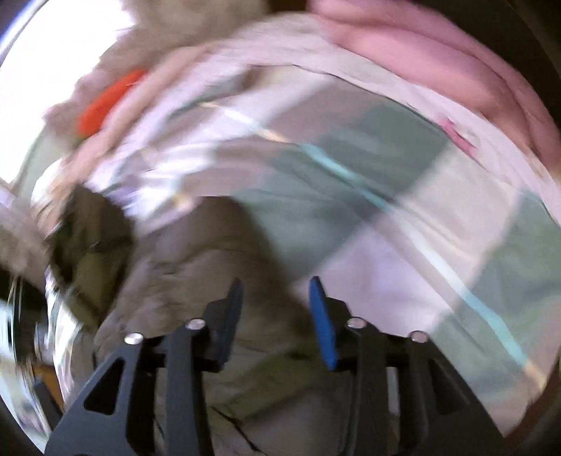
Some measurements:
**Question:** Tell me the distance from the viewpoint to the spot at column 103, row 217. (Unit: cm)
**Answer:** 29.3 centimetres

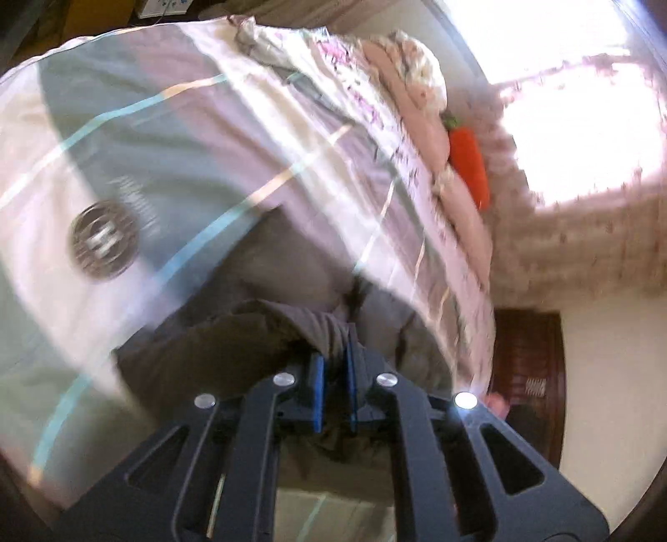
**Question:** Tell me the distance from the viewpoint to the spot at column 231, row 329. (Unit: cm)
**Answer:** 12.9 centimetres

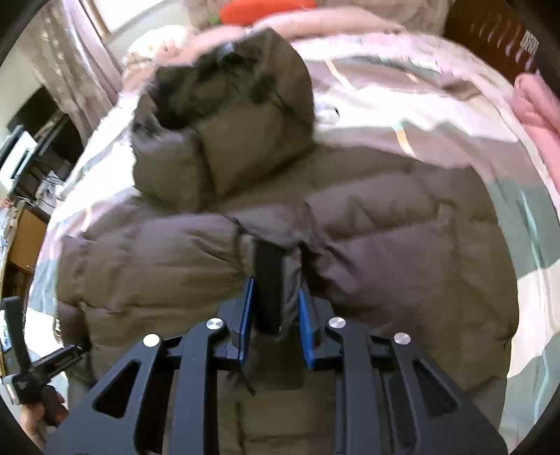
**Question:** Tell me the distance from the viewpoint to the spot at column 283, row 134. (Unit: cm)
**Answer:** 24.6 centimetres

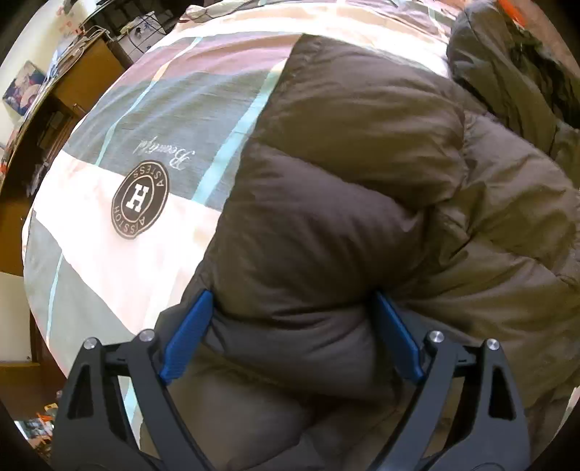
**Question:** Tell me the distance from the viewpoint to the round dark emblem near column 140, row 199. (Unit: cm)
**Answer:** 19.6 centimetres

